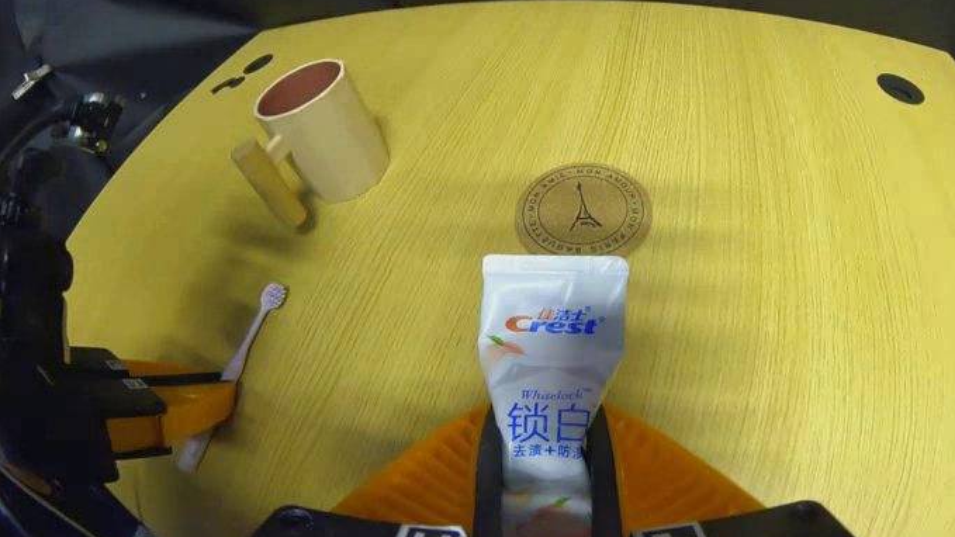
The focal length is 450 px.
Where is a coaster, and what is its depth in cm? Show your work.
Pixel: (585, 205)
Edges: (519, 207), (650, 210)
Size in pixels = √((650 - 519)² + (210 - 207)²) = 131 px
Physical size ≈ 9.2 cm
Distance = focal length · physical size / size in pixels = 450 · 9.2 / 131 = 31.6 cm
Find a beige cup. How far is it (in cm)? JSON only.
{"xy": [317, 121], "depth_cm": 28.6}
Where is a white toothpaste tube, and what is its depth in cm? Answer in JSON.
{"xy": [554, 297], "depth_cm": 14.1}
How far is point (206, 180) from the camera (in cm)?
41.6
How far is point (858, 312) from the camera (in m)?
0.228
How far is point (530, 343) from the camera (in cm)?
13.4
